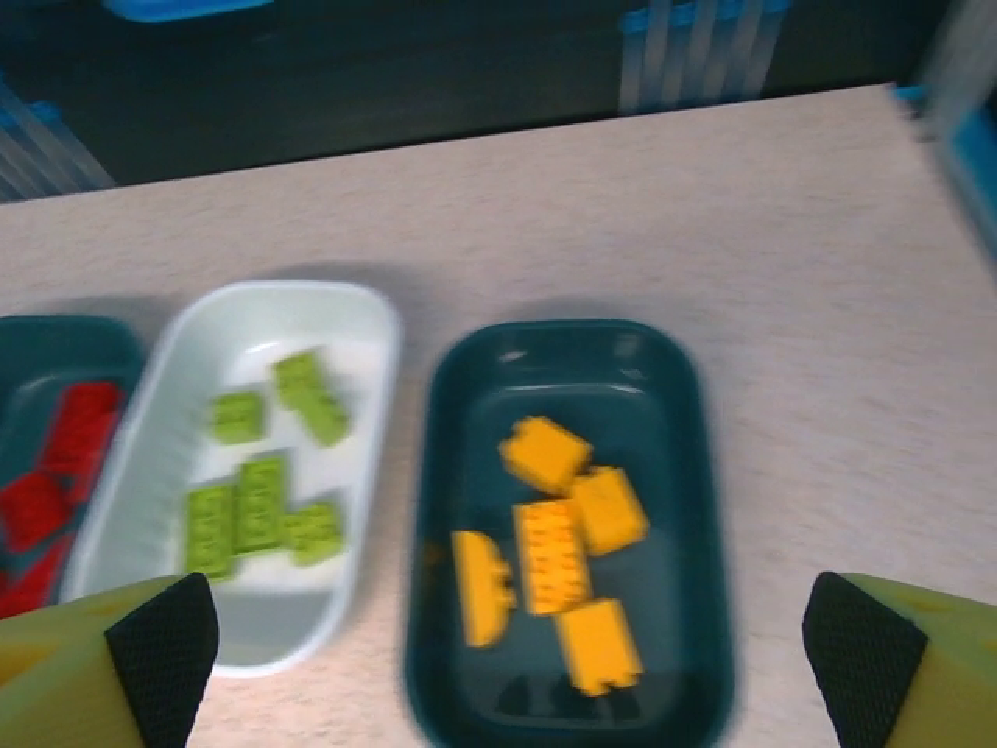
Q1. 8 centimetres wide hole, the green brick at (299,374) pass or not
Reply YES or NO.
A1. YES.

Q2. depth from camera for the white tray at (282,608)
[cm]
A2. About 37.9 centimetres.

